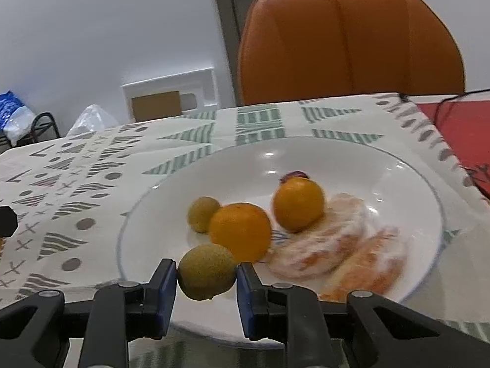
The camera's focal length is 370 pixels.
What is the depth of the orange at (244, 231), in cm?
23.5
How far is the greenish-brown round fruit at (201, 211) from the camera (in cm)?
27.0
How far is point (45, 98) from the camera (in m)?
1.858
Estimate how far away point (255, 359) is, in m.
0.178
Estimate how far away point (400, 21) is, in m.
0.643
